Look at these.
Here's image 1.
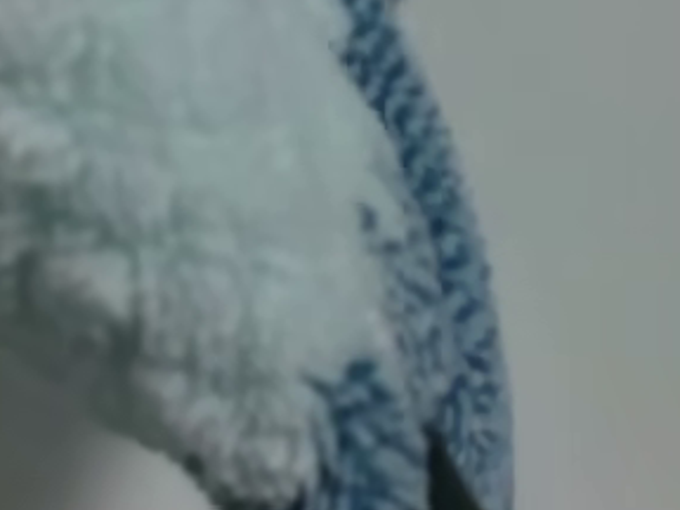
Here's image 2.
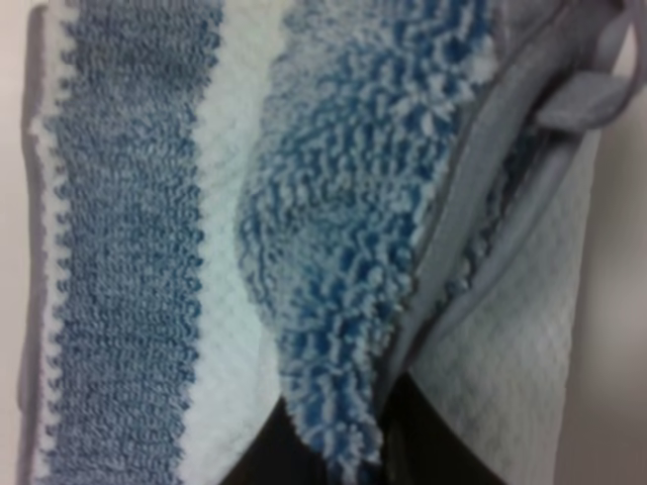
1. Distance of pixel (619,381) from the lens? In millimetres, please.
Around 236 millimeters.
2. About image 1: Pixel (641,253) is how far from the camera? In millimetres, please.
I'd say 371 millimeters.
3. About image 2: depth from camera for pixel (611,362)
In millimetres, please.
Estimated at 236 millimeters.
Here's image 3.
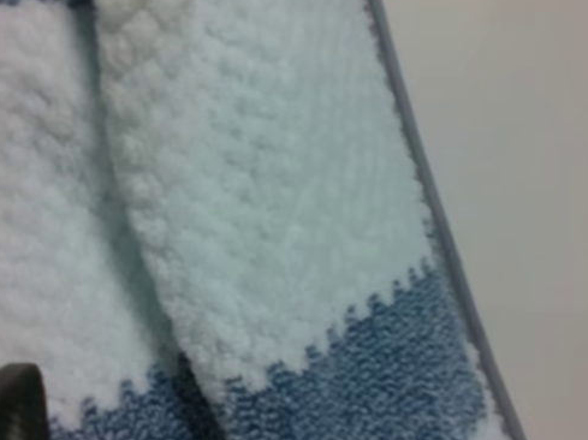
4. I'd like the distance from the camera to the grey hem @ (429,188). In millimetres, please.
I'd estimate 237 millimeters.
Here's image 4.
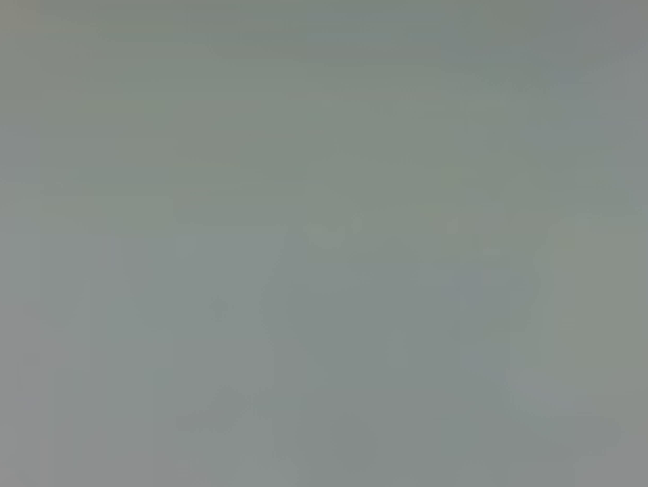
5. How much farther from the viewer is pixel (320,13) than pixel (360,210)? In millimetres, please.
75 millimeters behind.
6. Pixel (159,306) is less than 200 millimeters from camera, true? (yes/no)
no
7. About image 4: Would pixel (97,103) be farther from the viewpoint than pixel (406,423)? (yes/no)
yes
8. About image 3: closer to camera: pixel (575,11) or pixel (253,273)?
Pixel (253,273) is in front.
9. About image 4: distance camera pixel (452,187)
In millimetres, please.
509 millimeters.
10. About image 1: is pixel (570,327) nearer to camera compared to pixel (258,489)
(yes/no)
no
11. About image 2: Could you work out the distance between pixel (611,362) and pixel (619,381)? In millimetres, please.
Somewhere around 8 millimeters.
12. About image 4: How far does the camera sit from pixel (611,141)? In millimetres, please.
It's roughly 530 millimeters from the lens.
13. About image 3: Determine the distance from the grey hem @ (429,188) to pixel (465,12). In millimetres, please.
Best guess: 60 millimeters.
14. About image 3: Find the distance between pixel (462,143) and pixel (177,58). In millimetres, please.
They're about 117 millimeters apart.
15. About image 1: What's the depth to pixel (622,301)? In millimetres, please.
Roughly 368 millimeters from the viewpoint.
